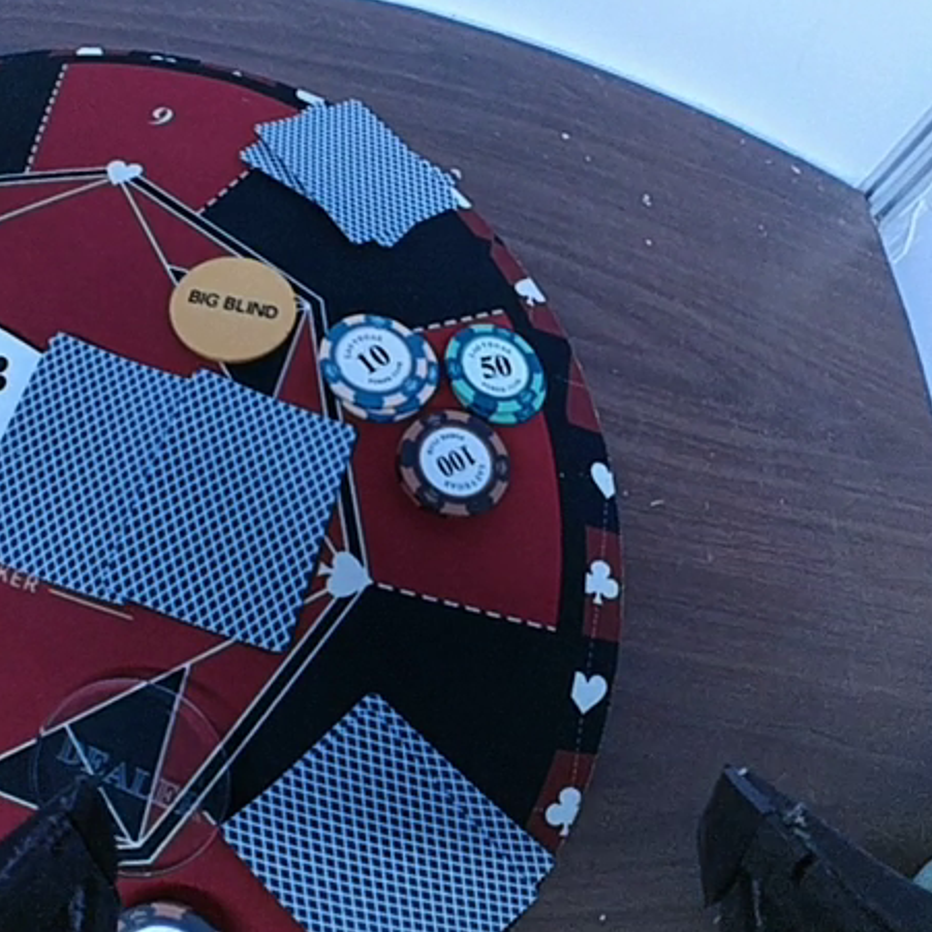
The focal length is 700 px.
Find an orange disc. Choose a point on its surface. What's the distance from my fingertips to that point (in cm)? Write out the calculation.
Where the fingertips would meet: pixel (415, 829), depth ≈ 9.2 cm
Orange disc: pixel (232, 311), depth ≈ 25.7 cm
Ahead = object depth - fingertip depth = 25.7 - 9.2 = 16.5 cm
Right of the fingertips ≈ -6.7 cm
Down from the fingertips ≈ -10.9 cm
Straight-line distance = √(ahead² + right² + down²) = √(16.5² + (-6.7)² + (-10.9)²) = 20.9 cm
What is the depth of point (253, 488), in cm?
23.3
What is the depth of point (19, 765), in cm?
17.7
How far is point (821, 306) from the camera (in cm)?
36.3
